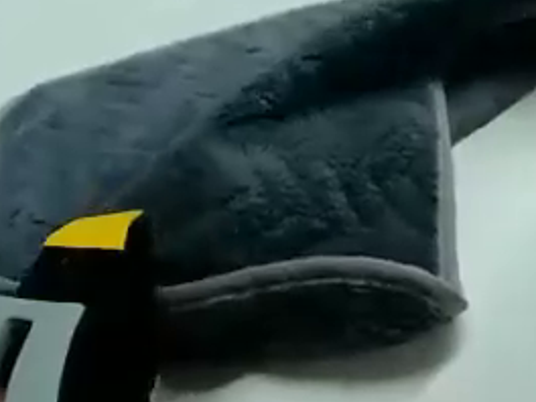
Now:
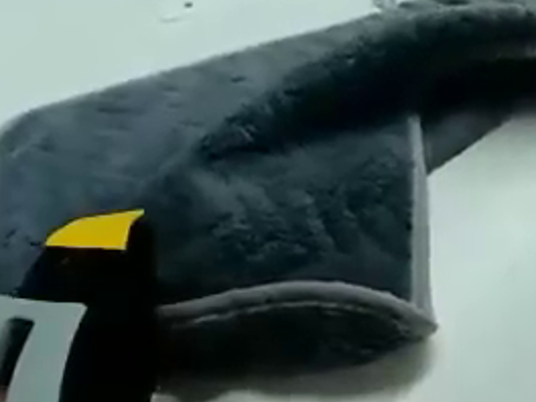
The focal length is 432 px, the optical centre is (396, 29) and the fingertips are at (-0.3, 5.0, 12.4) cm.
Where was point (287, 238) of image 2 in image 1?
[307, 212]
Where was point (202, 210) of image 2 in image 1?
[216, 182]
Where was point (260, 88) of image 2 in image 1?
[277, 57]
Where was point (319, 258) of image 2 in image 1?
[342, 233]
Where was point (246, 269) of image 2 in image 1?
[260, 245]
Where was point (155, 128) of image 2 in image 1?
[167, 101]
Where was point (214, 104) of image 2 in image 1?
[229, 75]
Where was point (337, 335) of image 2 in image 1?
[363, 315]
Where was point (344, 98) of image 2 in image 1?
[365, 64]
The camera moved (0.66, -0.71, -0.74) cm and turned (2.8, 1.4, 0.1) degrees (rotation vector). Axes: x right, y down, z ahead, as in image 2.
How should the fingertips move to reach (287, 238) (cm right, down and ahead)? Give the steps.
In image 1: (307, 212)
Lens distortion: too large to triangulate
Depth by eye ≈ 15.3 cm
Right of the camera ≈ -4.3 cm
Down from the camera ≈ 8.3 cm
From the fingertips = (right, down, depth) - fingertips = (-4.3, 8.3, 15.3) - (-0.3, 5.0, 12.4) = (-4.0, 3.3, 2.9) cm
Would the fingertips close on that exact spot? no
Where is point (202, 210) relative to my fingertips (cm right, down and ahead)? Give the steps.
In image 1: (216, 182)
Lens distortion: too large to triangulate
Depth by eye ≈ 15.1 cm
Right of the camera ≈ -7.9 cm
Down from the camera ≈ 7.3 cm
From the fingertips = (right, down, depth) - fingertips = (-7.9, 7.3, 15.1) - (-0.3, 5.0, 12.4) = (-7.6, 2.3, 2.7) cm
Would the fingertips close on that exact spot? no
